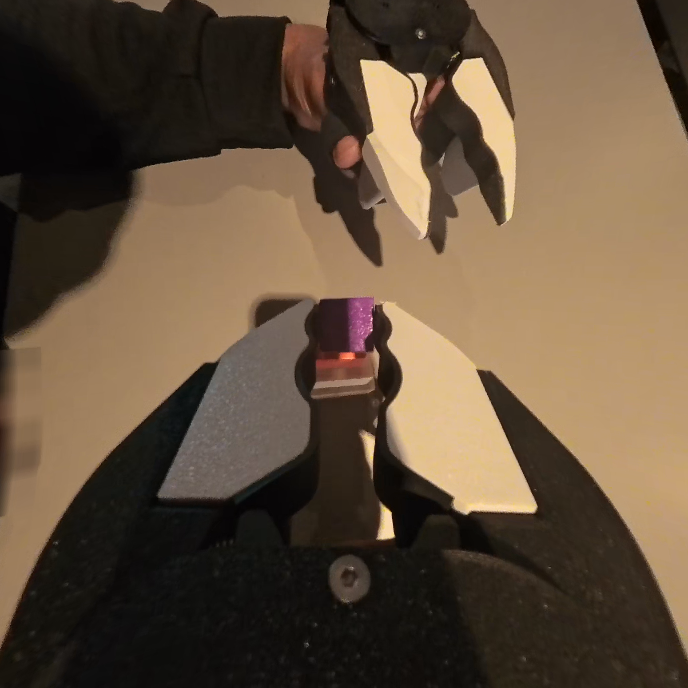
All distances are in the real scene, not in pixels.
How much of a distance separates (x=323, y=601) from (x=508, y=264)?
293mm

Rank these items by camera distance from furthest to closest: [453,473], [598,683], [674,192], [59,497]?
[674,192] → [59,497] → [453,473] → [598,683]

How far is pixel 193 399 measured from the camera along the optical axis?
0.082 meters

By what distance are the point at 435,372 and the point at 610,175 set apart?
33.8 cm

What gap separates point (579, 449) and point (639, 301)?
0.131 m

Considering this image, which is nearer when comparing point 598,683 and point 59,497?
point 598,683

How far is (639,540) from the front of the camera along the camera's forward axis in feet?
0.825

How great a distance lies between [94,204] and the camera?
28.6cm

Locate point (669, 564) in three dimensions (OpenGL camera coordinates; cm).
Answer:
(22.1, -15.0, -24.9)

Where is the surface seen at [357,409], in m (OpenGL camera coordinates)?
(0.010, -0.047, -0.263)

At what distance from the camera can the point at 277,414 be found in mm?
79

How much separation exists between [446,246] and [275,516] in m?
0.262

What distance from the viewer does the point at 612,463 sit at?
26.1cm

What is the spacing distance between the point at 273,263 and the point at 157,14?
18.1 cm

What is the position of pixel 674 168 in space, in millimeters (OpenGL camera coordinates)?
(292, 156, -307)

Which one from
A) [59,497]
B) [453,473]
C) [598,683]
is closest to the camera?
[598,683]

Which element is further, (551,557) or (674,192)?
(674,192)

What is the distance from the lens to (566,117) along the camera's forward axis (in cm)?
31.5

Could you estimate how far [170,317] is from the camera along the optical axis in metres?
0.271

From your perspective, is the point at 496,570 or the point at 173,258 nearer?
the point at 496,570

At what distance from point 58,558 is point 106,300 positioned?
265 mm

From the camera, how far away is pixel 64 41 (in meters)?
0.228

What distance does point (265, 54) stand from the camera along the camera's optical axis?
23.9 centimetres
